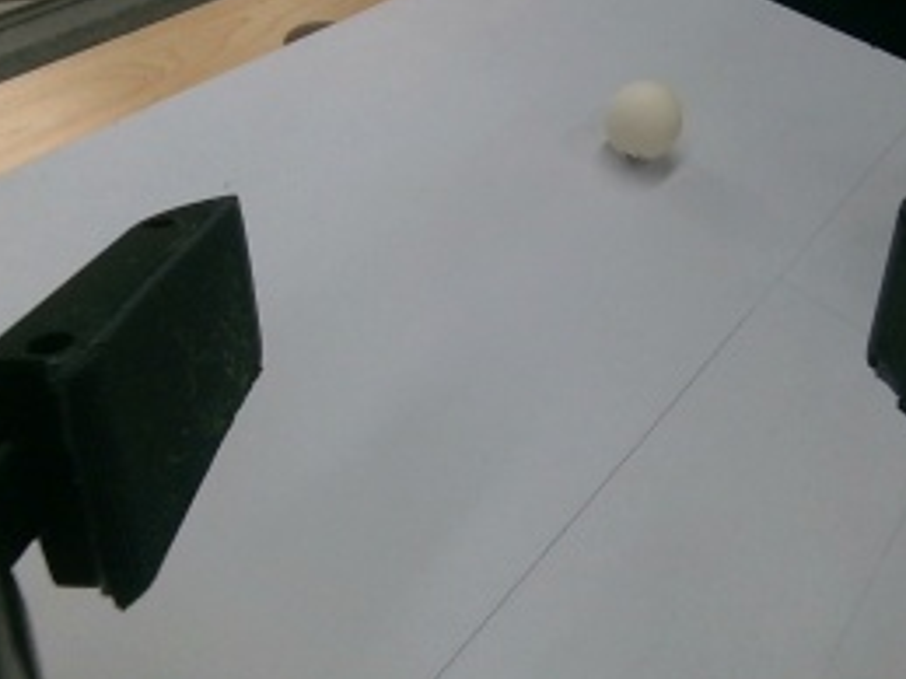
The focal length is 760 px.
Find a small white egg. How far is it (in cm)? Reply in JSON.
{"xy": [641, 117], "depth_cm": 37.7}
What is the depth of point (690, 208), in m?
0.384
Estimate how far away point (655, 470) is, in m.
0.282
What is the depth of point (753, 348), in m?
0.327
